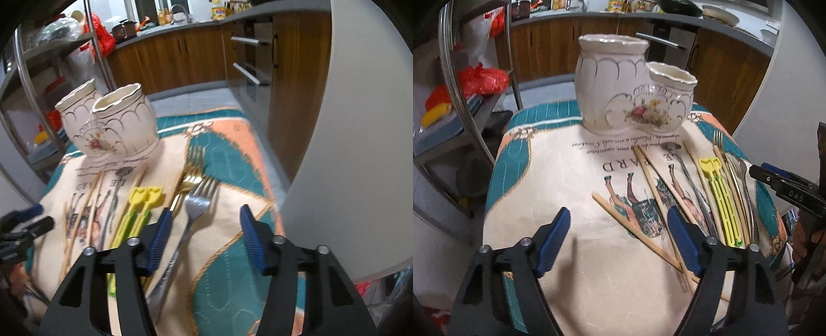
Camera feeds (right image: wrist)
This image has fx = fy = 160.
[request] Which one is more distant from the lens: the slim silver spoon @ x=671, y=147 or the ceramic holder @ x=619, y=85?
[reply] The slim silver spoon
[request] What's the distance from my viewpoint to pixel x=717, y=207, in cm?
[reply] 16.6 cm
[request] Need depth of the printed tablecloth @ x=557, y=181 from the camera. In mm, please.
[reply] 168 mm
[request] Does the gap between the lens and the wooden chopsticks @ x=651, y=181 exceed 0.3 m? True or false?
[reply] False
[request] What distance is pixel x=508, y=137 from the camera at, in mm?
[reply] 200 mm
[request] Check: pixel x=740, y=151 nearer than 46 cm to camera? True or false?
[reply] True
